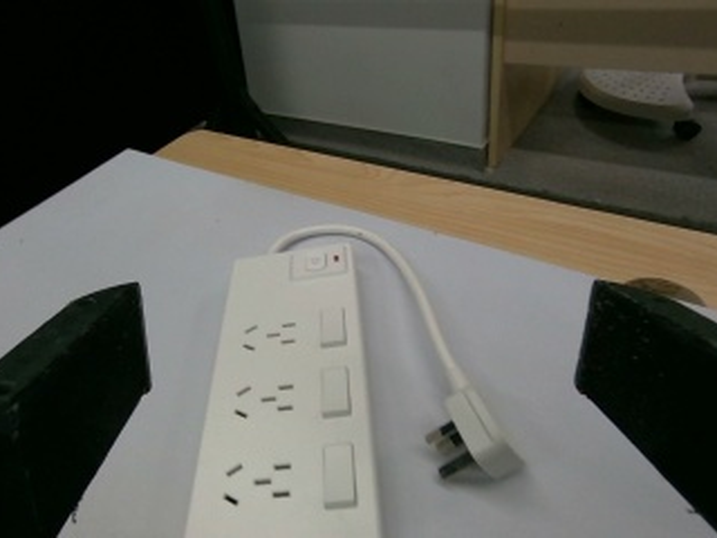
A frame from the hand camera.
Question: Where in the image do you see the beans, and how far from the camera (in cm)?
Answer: No beans in view, so I can't say.

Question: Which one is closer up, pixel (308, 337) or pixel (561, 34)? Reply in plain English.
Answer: Of pixel (308, 337) and pixel (561, 34), nearest the camera position is pixel (308, 337).

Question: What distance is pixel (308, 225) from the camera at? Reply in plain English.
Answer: Seen from the camera, pixel (308, 225) lies at a depth of 40.3 centimeters.

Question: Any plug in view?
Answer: Yes.

